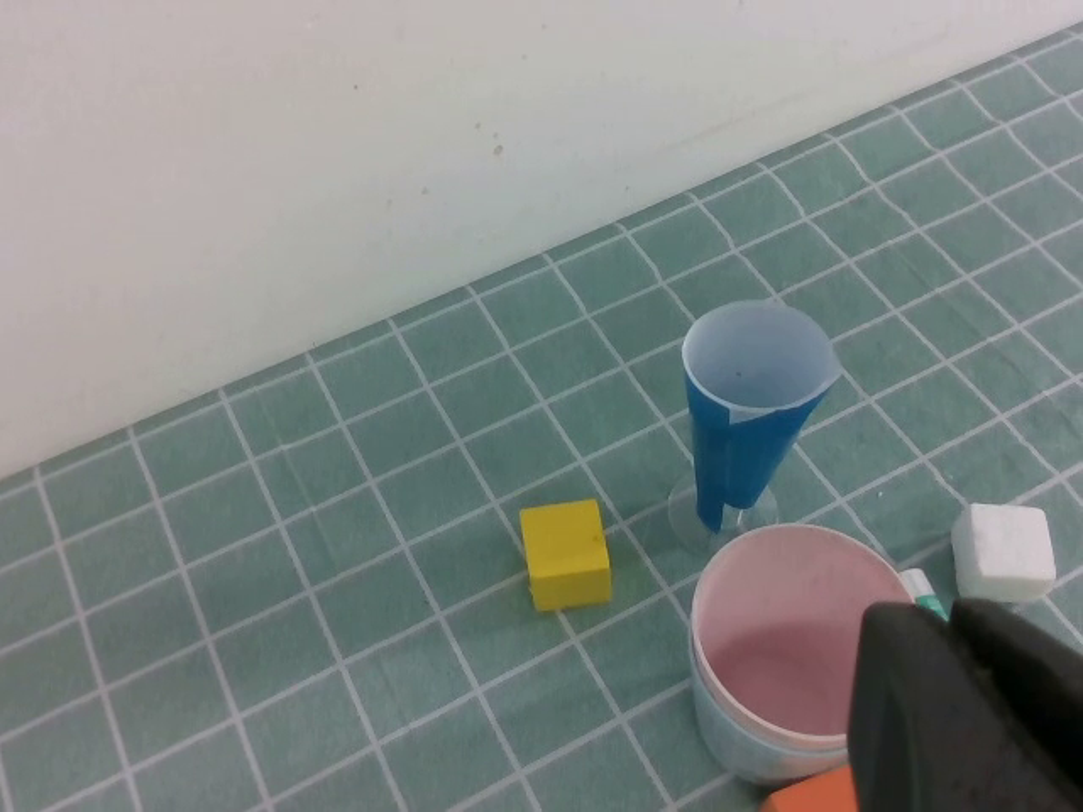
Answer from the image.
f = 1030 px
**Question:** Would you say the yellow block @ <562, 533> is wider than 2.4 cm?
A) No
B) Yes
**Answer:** B

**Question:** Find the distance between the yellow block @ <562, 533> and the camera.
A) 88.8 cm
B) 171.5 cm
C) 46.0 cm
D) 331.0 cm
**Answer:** C

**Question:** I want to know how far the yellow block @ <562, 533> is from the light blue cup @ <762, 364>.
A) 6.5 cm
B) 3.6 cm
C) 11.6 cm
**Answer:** C

